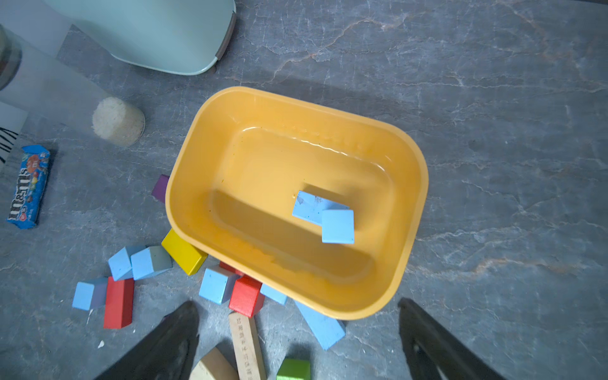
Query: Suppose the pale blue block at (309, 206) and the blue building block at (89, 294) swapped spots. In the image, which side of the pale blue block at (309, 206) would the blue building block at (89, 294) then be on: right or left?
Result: right
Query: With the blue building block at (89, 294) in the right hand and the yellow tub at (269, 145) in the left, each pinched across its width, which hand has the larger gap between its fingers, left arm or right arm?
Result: left arm
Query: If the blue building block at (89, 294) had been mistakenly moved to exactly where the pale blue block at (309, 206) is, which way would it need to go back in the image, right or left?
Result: left
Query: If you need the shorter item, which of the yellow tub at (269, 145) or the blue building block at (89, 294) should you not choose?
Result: the yellow tub
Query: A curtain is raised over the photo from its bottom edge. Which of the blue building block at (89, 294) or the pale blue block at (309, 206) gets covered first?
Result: the blue building block
